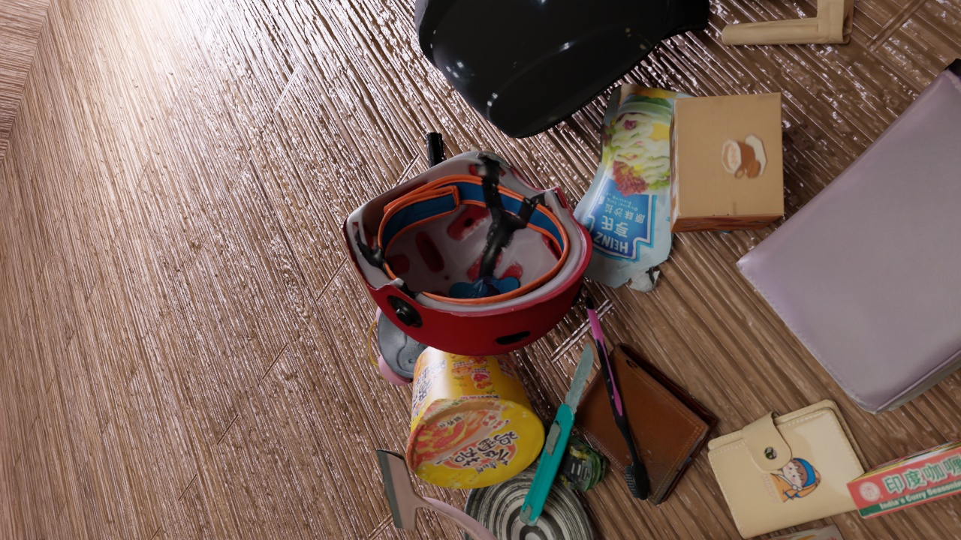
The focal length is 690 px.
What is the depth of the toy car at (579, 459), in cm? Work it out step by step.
Edges: (586, 443), (571, 489)
True size across the view ≈ 4.9 cm
Apparent size = √((586 − 571)² + (489 − 443)²) = 48 px
Depth = focal length × true size ÷ apparent size = 690 × 4.9 ÷ 48 = 70.4 cm
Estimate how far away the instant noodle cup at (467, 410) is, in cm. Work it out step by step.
Edges: (474, 356), (474, 488)
True size across the view ≈ 13.7 cm
Apparent size = 488 − 356 = 132 px
Depth = focal length × true size ÷ apparent size = 690 × 13.7 ÷ 132 = 71.6 cm
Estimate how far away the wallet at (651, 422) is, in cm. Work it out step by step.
Edges: (589, 383), (690, 464)
True size across the view ≈ 12.0 cm
Apparent size = √((690 − 589)² + (464 − 383)²) = 129 px
Depth = focal length × true size ÷ apparent size = 690 × 12.0 ÷ 129 = 64.2 cm
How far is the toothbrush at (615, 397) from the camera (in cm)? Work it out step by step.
Edges: (591, 301), (642, 499)
True size across the view ≈ 18.9 cm
Apparent size = √((642 − 591)² + (499 − 301)²) = 204 px
Depth = focal length × true size ÷ apparent size = 690 × 18.9 ÷ 204 = 63.9 cm
